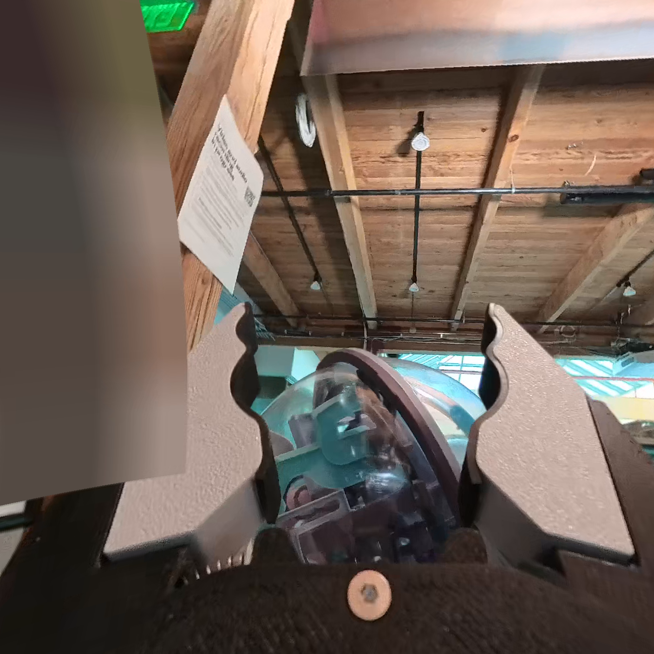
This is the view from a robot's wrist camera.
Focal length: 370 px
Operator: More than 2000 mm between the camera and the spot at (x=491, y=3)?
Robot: no
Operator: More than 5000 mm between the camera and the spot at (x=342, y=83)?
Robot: no
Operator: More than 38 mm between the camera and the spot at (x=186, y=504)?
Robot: yes
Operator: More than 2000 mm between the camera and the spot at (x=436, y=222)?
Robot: yes
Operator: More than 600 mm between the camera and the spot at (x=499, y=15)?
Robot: yes
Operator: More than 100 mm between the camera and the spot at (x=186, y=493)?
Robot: no
